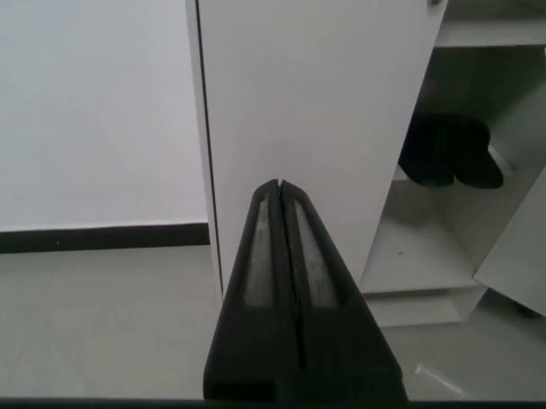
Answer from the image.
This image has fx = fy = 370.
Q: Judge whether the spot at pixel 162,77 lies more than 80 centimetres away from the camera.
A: No.
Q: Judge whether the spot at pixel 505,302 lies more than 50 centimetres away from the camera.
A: Yes.
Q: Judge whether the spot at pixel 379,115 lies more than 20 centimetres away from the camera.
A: Yes.
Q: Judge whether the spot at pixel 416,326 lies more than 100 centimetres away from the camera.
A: No.
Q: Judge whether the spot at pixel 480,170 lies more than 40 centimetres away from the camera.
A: Yes.
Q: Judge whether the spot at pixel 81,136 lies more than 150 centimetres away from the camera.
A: No.
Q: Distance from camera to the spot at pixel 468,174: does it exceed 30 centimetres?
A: Yes.
